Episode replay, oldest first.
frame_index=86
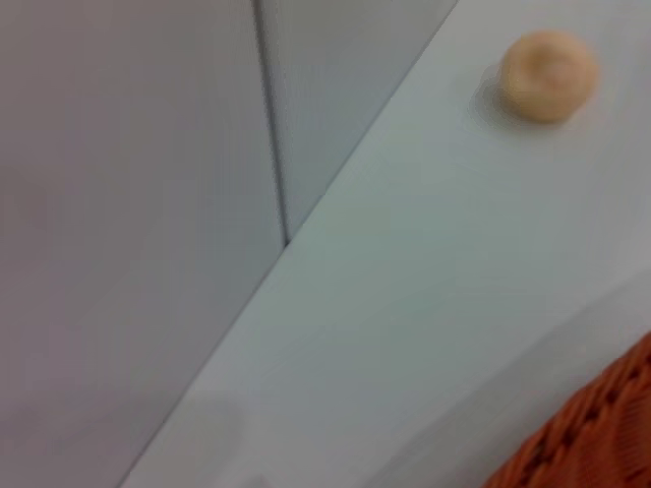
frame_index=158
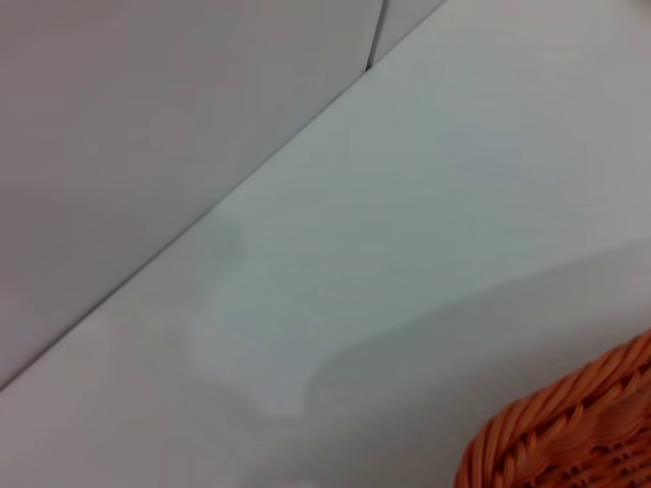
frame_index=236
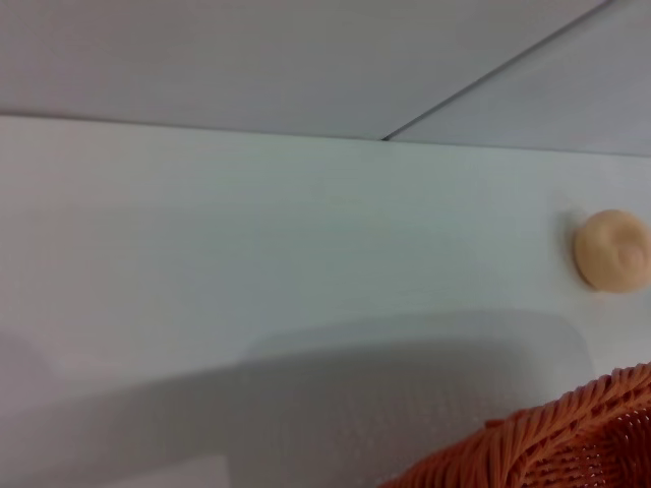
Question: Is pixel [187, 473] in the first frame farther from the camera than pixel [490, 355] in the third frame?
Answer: no

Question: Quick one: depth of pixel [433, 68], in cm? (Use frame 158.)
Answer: about 34.8 centimetres

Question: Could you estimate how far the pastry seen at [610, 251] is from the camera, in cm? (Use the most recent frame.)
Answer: about 45.0 centimetres

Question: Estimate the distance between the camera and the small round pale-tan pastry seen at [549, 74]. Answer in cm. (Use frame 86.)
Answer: about 40.7 centimetres

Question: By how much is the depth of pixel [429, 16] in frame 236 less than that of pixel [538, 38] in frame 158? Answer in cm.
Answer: 11.5 centimetres

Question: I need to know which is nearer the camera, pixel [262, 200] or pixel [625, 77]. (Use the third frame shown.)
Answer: pixel [262, 200]

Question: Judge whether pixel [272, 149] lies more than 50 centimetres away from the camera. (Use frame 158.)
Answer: no

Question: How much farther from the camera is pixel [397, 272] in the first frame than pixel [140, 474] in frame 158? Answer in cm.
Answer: 10.1 centimetres

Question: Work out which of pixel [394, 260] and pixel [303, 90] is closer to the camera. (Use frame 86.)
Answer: pixel [303, 90]

